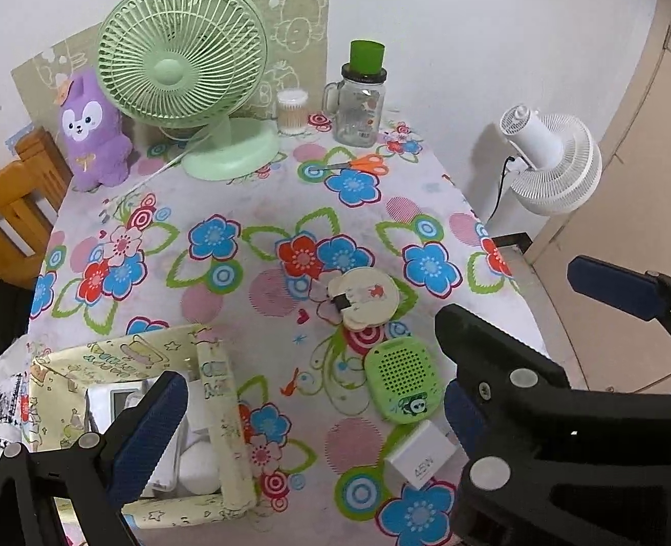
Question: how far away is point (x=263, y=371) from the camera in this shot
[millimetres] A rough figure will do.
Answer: 305 mm.

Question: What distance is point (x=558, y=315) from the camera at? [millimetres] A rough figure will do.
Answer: 1203 mm.

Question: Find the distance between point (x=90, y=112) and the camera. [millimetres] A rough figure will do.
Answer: 344 mm.

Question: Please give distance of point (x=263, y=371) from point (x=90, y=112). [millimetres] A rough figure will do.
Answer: 489 mm.

